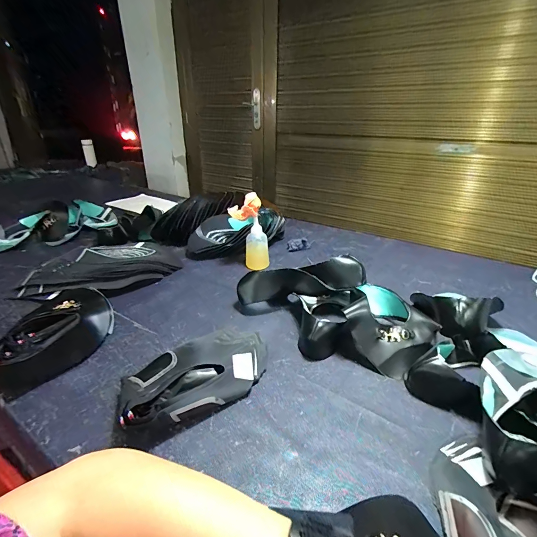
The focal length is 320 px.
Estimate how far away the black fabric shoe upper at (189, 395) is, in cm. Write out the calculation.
Endpoints: (113, 428), (267, 349)
Actual span ≈ 27.6 cm
Span in the image = √((267 − 113)² + (428 − 349)²) = 173 px
Depth = focal length × actual span / span in the image = 320 × 27.6 / 173 = 51.1 cm
